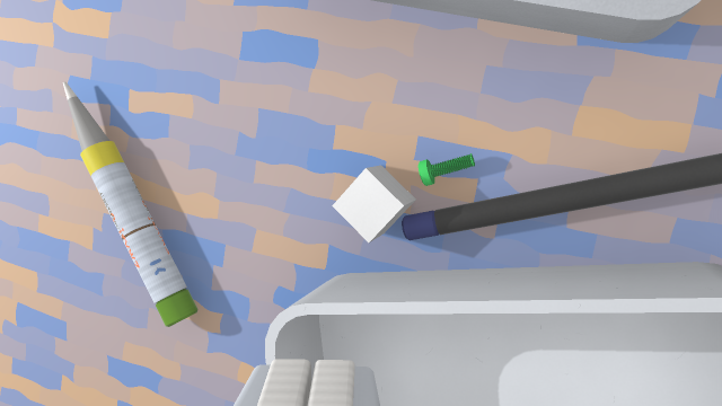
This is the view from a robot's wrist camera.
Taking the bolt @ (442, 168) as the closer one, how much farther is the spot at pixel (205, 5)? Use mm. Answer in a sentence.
Seen from the camera, the spot at pixel (205, 5) lies further off than the bolt @ (442, 168) by about 30 millimeters.
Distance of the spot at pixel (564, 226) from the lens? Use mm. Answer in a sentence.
The spot at pixel (564, 226) appears at a camera distance of 193 millimeters.
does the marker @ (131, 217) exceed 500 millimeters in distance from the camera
No
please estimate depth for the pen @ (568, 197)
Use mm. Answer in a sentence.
The depth of the pen @ (568, 197) is 183 millimeters.
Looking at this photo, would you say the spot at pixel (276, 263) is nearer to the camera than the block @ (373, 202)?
No
